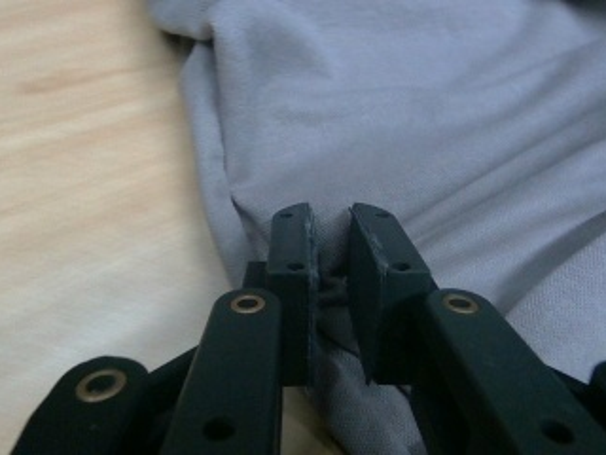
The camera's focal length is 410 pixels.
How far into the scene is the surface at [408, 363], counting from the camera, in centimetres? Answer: 7.8 centimetres
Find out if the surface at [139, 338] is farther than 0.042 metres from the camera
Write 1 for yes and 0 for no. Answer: 1
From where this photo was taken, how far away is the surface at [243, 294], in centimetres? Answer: 7.3 centimetres
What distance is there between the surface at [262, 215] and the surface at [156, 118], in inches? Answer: 2.4 inches
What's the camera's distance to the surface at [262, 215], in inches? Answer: 4.0 inches
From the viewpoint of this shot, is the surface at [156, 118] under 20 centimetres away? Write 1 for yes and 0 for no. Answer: 1
